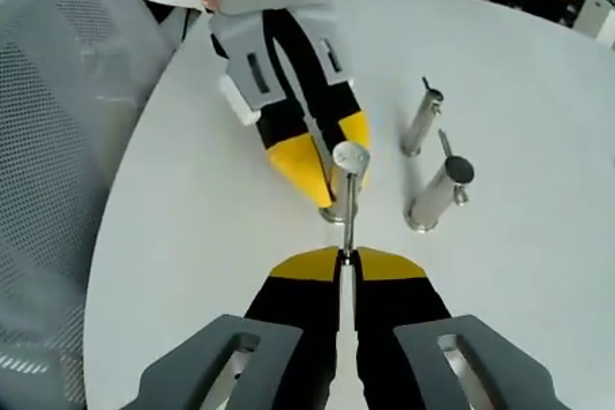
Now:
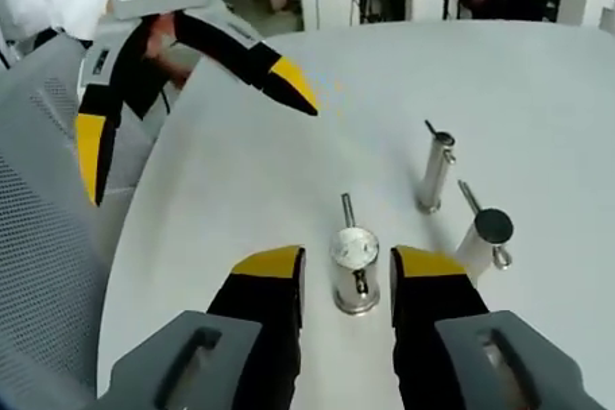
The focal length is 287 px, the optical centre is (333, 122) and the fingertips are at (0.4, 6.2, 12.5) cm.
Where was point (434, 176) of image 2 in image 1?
[420, 124]
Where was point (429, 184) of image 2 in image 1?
[414, 131]
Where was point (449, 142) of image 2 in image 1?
[439, 98]
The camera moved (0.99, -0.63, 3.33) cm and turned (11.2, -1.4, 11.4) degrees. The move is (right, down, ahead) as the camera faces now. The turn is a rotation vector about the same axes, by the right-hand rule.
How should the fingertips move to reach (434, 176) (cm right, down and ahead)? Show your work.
Same point in image 1: (420, 124)
Lens distortion: too large to triangulate
Estimated depth ≈ 16.6 cm
Right of the camera ≈ 6.2 cm
Down from the camera ≈ 3.3 cm
Offset = (right, down, depth) - fingertips = (6.2, 3.3, 16.6) - (0.4, 6.2, 12.5) = (5.8, -2.9, 4.1) cm
If I closed now, would that point be between the fingertips? no
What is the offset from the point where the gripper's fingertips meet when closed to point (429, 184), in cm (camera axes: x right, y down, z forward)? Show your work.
Same point in image 1: (414, 131)
Lens distortion: too large to triangulate
Estimated depth ≈ 17.3 cm
Right of the camera ≈ 6.2 cm
Down from the camera ≈ 4.0 cm
Offset = (right, down, depth) - fingertips = (6.2, 4.0, 17.3) - (0.4, 6.2, 12.5) = (5.8, -2.2, 4.8) cm
If I closed now, would that point be between the fingertips? no
